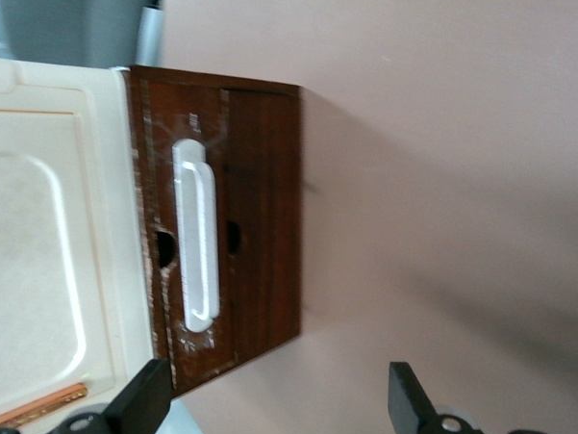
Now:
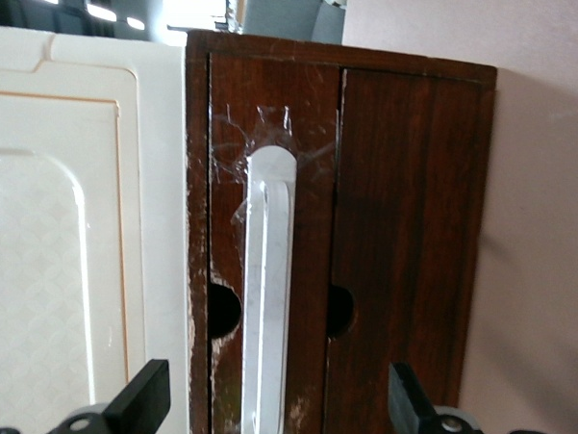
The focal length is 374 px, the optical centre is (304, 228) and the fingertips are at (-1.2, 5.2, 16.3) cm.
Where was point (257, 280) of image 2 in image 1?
[191, 225]
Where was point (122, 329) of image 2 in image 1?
[96, 275]
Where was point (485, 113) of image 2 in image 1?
[297, 112]
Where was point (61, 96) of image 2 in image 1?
[32, 111]
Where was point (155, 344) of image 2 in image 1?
[121, 280]
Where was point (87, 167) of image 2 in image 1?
[58, 162]
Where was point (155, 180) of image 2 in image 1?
[110, 167]
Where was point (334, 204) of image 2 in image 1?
[226, 173]
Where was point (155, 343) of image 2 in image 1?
[121, 280]
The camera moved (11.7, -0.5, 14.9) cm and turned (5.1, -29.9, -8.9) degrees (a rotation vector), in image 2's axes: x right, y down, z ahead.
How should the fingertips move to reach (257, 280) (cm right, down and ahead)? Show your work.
Same point in image 1: (191, 225)
Lens distortion: small
Corrected for the turn = (191, 225) rotated by (-5.1, 29.9, 8.9) degrees = (389, 257)
Parallax in x = 389 - 257 = 132 px
Pixels from centre = 389 - 304 = 85 px
Depth = (focal length * move right - pixels from centre * move ahead) / parallax = (374 * 11.7 - 85 * 14.9) / 132 = (4375.8 - 1266.5) / 132 = 3109.3 / 132 = 23.6 cm
Right of the camera = (x - centre x) * depth / focal length = (257 - 304) * 23.6 / 374 = -3.0 cm
Down from the camera = (y - centre y) * depth / focal length = (280 - 228) * 23.6 / 374 = 3.3 cm
From the fingertips = (right, down, depth) - fingertips = (-3.0, 3.3, 23.6) - (-1.2, 5.2, 16.3) = (-1.8, -1.9, 7.3) cm
If I closed now, would that point be between the fingertips? no
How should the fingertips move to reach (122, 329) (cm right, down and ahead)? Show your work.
Same point in image 1: (96, 275)
Lens distortion: small
Corrected for the turn = (96, 275) rotated by (-5.1, 29.9, 8.9) degrees = (301, 287)
Parallax in x = 301 - 122 = 179 px
Pixels from centre = 301 - 304 = -3 px
Depth = (focal length * move right - pixels from centre * move ahead) / parallax = (374 * 11.7 - (-3) * 14.9) / 179 = (4375.8 - (-44.7)) / 179 = 4420.5 / 179 = 24.7 cm
Right of the camera = (x - centre x) * depth / focal length = (122 - 304) * 24.7 / 374 = -12.0 cm
Down from the camera = (y - centre y) * depth / focal length = (329 - 228) * 24.7 / 374 = 6.7 cm
From the fingertips = (right, down, depth) - fingertips = (-12.0, 6.7, 24.7) - (-1.2, 5.2, 16.3) = (-10.8, 1.5, 8.4) cm
If I closed now, would that point be between the fingertips? no
